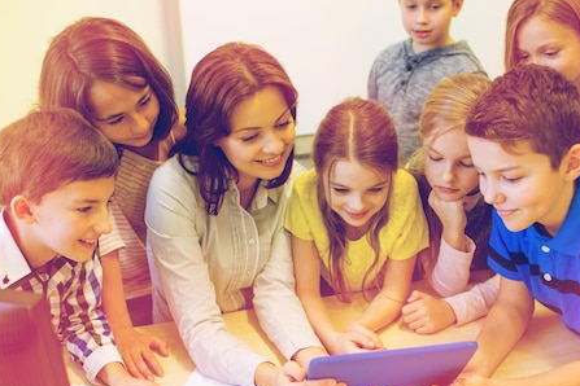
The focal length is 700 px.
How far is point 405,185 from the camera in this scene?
1398 millimetres

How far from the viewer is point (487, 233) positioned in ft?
4.76

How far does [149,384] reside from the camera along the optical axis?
1.11 meters

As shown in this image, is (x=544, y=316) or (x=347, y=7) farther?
(x=347, y=7)

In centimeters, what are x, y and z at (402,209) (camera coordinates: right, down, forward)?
(23, 3, 139)

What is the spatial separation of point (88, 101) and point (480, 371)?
85cm

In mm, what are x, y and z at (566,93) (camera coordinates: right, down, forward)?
(419, -151, 1054)

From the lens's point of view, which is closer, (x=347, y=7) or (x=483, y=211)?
(x=483, y=211)

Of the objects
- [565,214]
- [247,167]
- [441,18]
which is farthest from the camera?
[441,18]

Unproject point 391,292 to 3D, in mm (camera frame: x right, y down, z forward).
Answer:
(199, 195, 1360)

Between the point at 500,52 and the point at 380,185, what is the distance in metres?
1.51

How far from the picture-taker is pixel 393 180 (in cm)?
139

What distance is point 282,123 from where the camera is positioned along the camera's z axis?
1.29 metres

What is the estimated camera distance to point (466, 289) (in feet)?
4.64

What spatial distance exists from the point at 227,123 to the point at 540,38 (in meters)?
0.70

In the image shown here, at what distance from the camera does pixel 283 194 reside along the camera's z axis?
1.39 metres

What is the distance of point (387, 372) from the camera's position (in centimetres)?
100

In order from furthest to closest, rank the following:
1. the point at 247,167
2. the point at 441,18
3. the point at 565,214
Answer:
the point at 441,18 → the point at 247,167 → the point at 565,214

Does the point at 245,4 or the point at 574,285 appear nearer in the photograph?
the point at 574,285

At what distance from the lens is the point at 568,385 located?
107 centimetres

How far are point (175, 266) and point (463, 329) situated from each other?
55 centimetres

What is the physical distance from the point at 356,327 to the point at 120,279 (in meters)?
0.46

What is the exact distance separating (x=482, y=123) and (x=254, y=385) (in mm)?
547
